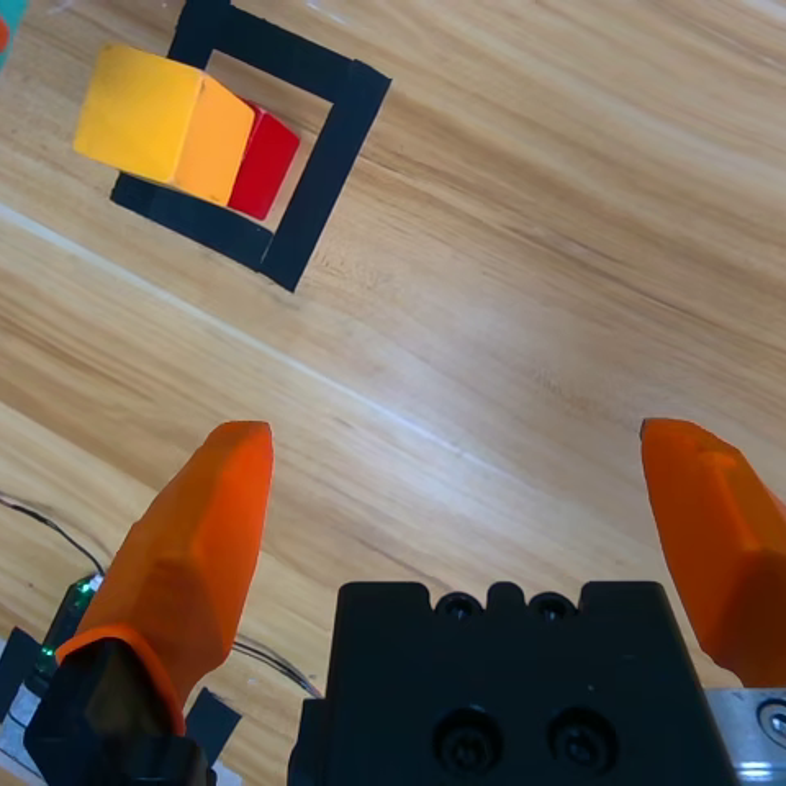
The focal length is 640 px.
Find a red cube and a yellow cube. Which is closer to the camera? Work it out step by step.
Red cube: pixel (274, 143), depth ≈ 26.7 cm
Yellow cube: pixel (161, 121), depth ≈ 21.0 cm
Depths: 21.0 < 26.7
Closer: yellow cube
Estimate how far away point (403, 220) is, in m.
0.283
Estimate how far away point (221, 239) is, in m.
0.297
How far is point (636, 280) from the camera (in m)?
0.270
